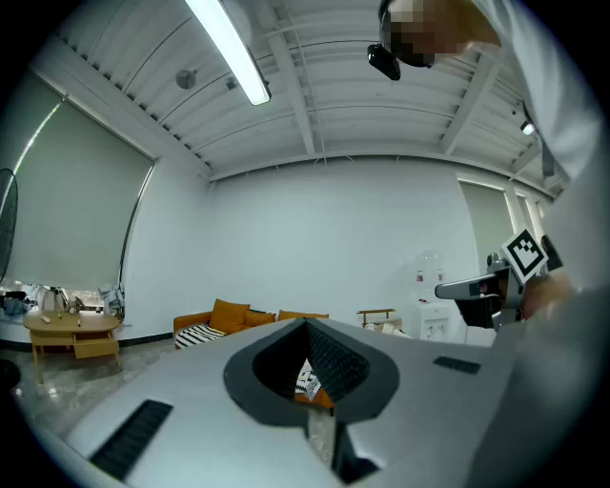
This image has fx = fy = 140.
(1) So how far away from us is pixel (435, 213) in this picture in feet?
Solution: 4.6 feet
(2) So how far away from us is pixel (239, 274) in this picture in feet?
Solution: 6.0 feet
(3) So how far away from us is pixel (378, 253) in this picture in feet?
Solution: 4.9 feet
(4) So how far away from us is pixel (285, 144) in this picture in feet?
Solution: 6.1 feet
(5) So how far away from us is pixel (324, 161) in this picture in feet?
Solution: 6.4 feet
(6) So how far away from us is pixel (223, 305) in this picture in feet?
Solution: 5.3 feet
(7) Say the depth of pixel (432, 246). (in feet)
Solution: 4.3 feet
